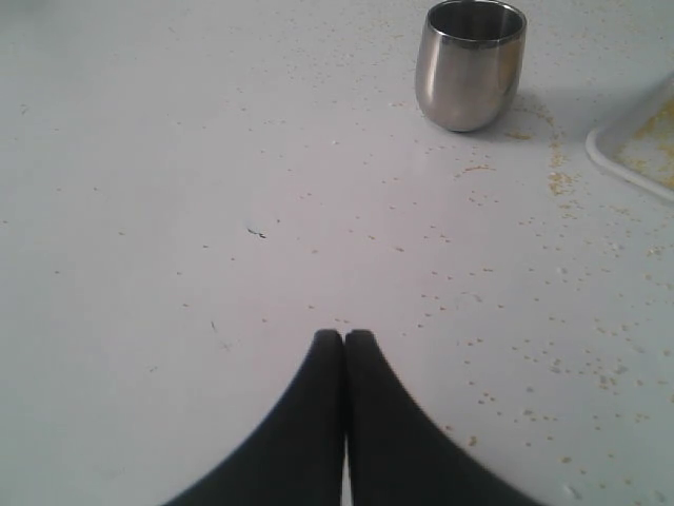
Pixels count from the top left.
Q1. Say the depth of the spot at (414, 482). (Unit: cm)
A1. About 6.3 centimeters from the camera.

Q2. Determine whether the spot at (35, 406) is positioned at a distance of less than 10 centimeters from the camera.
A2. No

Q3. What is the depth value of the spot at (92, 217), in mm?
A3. Looks like 340 millimeters.

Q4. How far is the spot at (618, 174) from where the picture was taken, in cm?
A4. Roughly 35.1 centimeters from the viewpoint.

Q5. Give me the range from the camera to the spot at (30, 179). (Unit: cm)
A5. 37.1 centimeters or so.

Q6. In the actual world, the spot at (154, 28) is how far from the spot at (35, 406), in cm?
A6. Straight line: 41.4 centimeters.

